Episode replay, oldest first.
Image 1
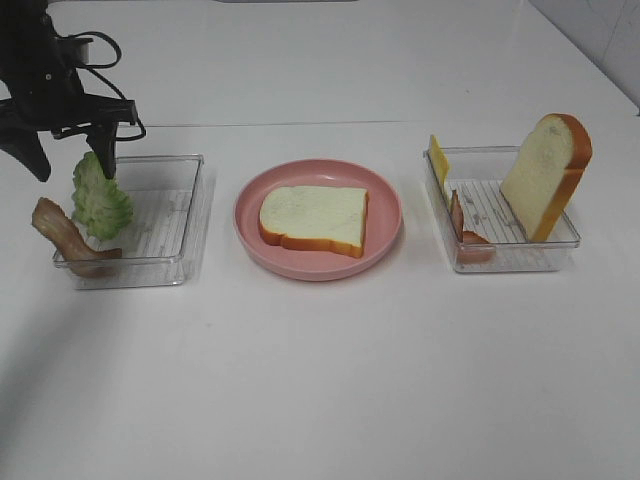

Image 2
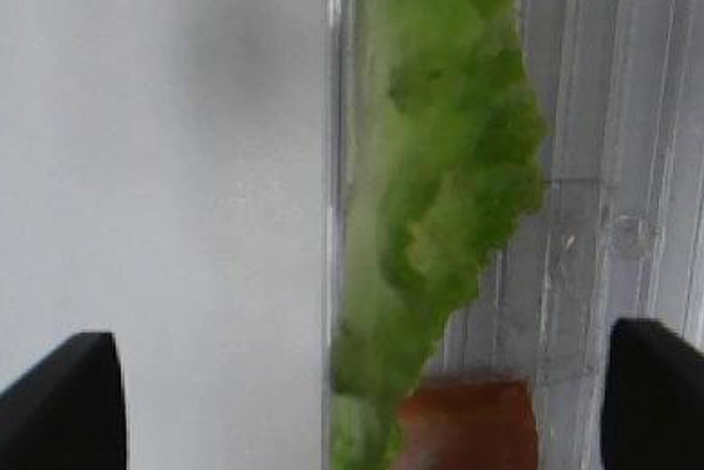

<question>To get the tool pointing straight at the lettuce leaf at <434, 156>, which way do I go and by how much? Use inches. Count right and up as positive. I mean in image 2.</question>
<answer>+0.4, +1.3</answer>
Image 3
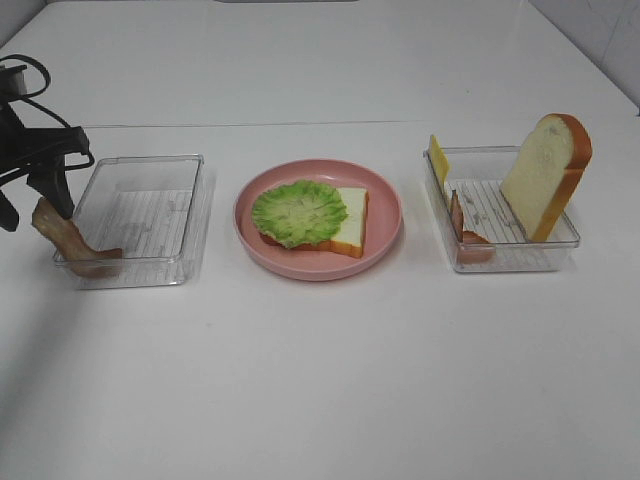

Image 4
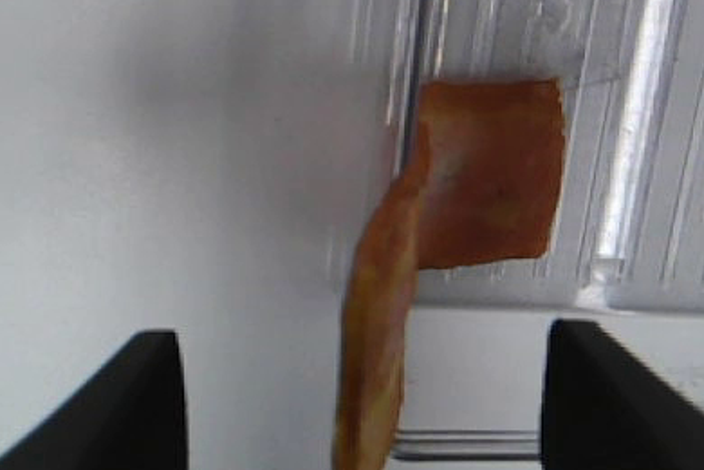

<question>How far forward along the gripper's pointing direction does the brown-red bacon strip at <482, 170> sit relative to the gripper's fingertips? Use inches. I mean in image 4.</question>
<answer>3.3</answer>
